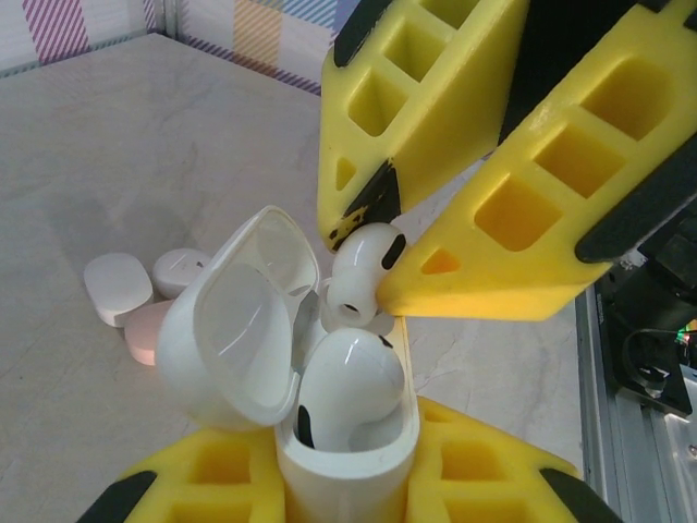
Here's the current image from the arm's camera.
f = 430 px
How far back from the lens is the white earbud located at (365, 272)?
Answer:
8.1 cm
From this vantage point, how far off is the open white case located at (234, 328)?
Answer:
6.1 cm
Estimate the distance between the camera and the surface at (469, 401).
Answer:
33.0 cm
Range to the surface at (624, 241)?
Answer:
6.1 cm
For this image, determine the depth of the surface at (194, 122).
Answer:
53.1 cm
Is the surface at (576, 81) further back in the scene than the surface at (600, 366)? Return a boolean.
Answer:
false
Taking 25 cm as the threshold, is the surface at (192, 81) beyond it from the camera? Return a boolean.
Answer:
true
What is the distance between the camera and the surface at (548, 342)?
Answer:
39.3 cm
